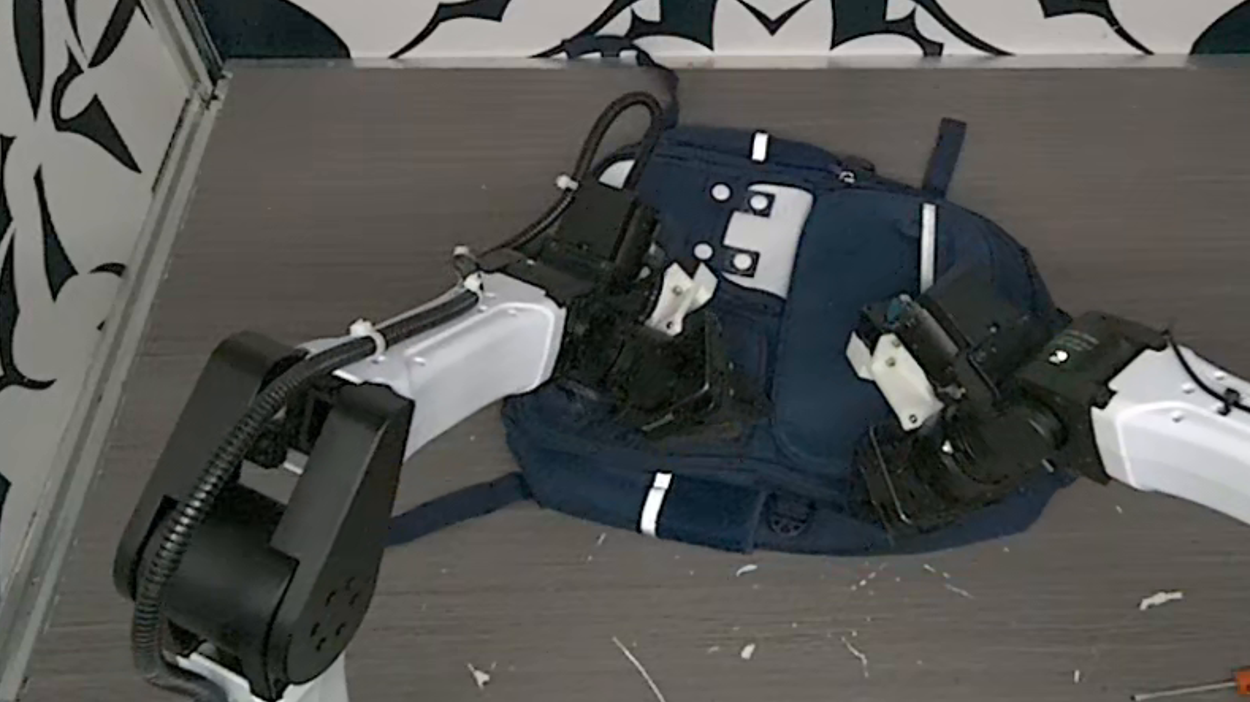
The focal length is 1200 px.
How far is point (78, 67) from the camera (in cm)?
107.0
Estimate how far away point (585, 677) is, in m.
0.86
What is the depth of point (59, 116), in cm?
103.2
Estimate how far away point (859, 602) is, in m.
0.89
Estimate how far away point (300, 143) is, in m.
1.22
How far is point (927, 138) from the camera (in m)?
1.19
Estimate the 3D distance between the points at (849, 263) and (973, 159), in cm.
26.7
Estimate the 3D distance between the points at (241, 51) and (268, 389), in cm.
82.7
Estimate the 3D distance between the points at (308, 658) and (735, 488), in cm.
43.4
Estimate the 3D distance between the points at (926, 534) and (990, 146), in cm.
46.6
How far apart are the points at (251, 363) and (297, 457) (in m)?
0.05
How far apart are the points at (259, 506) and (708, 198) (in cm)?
55.3
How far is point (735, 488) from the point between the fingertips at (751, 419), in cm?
5.3
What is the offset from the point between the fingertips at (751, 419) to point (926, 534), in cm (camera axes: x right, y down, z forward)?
12.6, 7.7, -3.9
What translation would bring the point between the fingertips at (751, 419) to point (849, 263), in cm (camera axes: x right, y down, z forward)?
8.2, -11.4, 6.6
